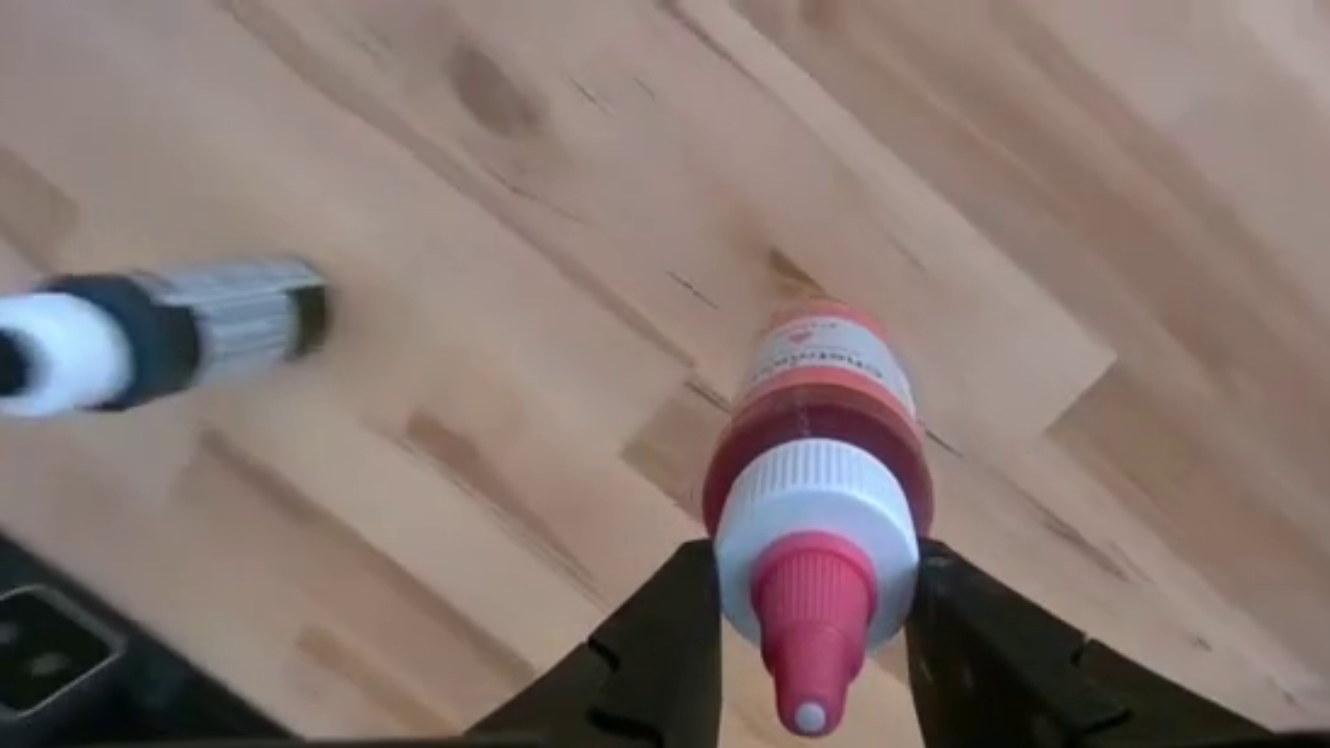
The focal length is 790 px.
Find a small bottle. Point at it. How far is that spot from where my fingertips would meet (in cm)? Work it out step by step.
Where the fingertips would meet: at (819, 571), depth ≈ 10.9 cm
Small bottle: at (110, 340), depth ≈ 18.5 cm
Ahead = object depth − fingertip depth = 18.5 − 10.9 = 7.6 cm
Right of the fingertips ≈ -16.1 cm
Down from the fingertips ≈ -4.2 cm
Total distance = √(ahead² + right² + down²) = √(7.6² + (-16.1)² + (-4.2)²) = 18.3 cm
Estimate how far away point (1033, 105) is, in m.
0.227
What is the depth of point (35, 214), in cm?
26.2
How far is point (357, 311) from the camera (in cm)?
26.3
